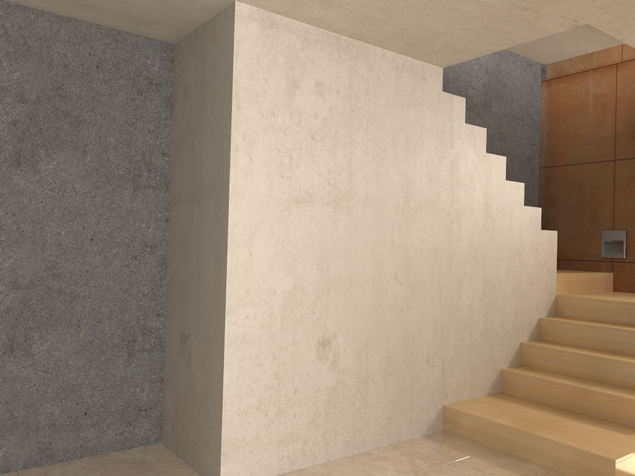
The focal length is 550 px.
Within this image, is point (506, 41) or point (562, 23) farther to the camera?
point (506, 41)

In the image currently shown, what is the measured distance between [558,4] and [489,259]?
1.90m

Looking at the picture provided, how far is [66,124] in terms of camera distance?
3083 millimetres

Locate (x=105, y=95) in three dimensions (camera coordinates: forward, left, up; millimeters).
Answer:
(3208, 1239, 834)

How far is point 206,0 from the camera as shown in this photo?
2.82 meters

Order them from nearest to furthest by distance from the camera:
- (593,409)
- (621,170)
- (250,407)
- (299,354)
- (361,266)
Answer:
(250,407) < (299,354) < (361,266) < (593,409) < (621,170)

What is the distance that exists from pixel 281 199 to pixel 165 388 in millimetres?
1423

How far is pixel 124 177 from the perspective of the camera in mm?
3280

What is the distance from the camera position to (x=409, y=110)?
358cm

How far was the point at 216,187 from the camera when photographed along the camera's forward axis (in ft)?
9.60

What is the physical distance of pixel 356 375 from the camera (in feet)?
10.9

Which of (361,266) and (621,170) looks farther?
(621,170)

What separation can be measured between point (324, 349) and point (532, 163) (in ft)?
12.4

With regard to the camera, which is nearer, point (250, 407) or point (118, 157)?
point (250, 407)

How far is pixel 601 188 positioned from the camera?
17.6 ft

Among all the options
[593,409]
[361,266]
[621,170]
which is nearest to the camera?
[361,266]

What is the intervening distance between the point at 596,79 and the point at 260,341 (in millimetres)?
4492

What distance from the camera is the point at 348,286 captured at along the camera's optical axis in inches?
129

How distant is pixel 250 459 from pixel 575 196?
4303 millimetres

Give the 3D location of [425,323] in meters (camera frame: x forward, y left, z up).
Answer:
(3.69, -0.73, -0.57)

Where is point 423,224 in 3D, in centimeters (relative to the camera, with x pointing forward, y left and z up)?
(367, -70, 9)

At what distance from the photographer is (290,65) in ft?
9.92

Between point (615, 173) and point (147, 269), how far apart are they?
14.4ft
